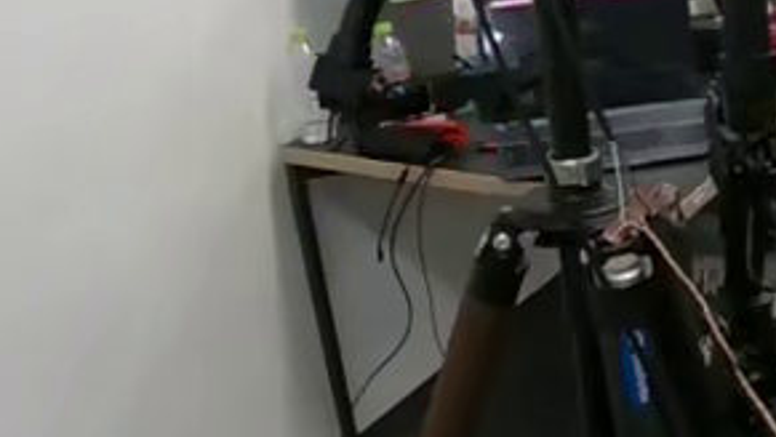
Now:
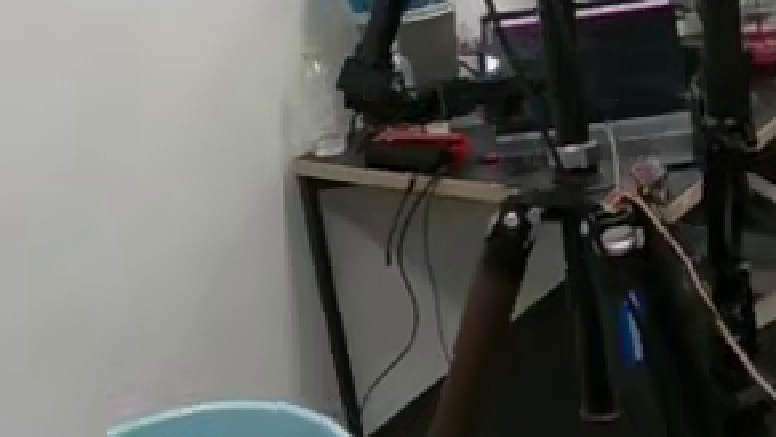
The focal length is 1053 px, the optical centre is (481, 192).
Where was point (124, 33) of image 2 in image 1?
[95, 14]
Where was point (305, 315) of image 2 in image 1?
[293, 310]
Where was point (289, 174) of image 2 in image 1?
[276, 162]
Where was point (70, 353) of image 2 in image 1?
[40, 355]
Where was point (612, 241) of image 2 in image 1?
[615, 271]
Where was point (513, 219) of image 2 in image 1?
[504, 241]
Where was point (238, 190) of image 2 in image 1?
[221, 180]
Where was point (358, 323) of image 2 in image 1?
[350, 317]
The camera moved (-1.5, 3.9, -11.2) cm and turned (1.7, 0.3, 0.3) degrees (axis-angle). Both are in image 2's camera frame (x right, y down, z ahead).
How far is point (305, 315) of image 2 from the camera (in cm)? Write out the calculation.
In image 1: (293, 310)
Lens distortion: small
Without the rotation = (293, 310) rotated by (-1.7, -0.3, -0.3) degrees = (287, 343)
Shift in y = 343 - 315 = 28 px
Pixels from centre = 343 - 192 = 151 px
Depth = (focal length × move down - pixels from centre × move ahead) / shift = (1053 × 3.9 - 151 × (-11.2)) / 28 = (4106.7 - (-1691.2)) / 28 = 5797.9 / 28 = 207.1 cm
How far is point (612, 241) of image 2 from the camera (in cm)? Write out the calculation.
In image 1: (615, 271)
Lens distortion: small
Without the rotation = (615, 271) rotated by (-1.7, -0.3, -0.3) degrees = (610, 302)
Shift in y = 302 - 241 = 61 px
Pixels from centre = 302 - 192 = 110 px
Depth = (focal length × move down - pixels from centre × move ahead) / shift = (1053 × 3.9 - 110 × (-11.2)) / 61 = (4106.7 - (-1232)) / 61 = 5338.7 / 61 = 87.5 cm
